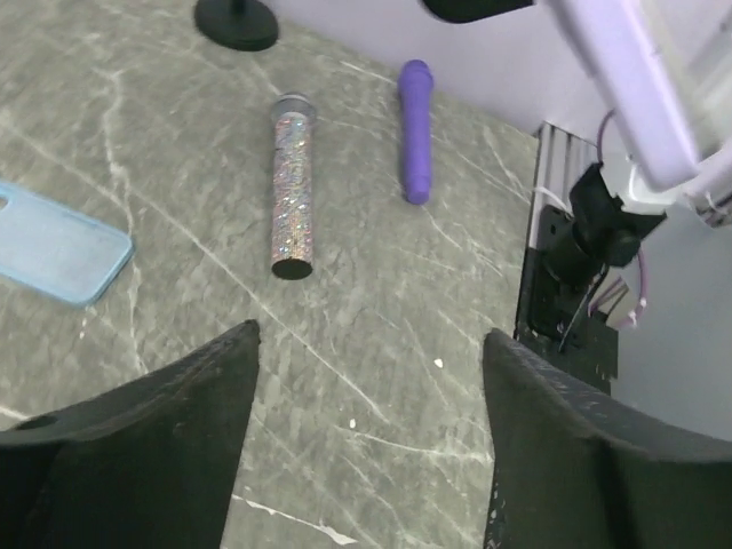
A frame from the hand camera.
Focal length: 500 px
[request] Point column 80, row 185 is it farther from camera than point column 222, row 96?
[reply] no
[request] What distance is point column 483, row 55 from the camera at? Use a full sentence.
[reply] Point column 483, row 55 lies at roughly 70.6 cm from the camera.
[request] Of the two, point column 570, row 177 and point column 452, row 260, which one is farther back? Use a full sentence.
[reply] Of point column 570, row 177 and point column 452, row 260, the one farther from the camera is point column 570, row 177.
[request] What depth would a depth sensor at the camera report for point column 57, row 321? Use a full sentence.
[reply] The camera sees point column 57, row 321 at a depth of 39.8 cm.
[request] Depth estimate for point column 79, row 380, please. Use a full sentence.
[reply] The camera's distance to point column 79, row 380 comes out to 37.8 cm.
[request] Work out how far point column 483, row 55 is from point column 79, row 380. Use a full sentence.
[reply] The actual distance between point column 483, row 55 and point column 79, row 380 is close to 64.2 cm.
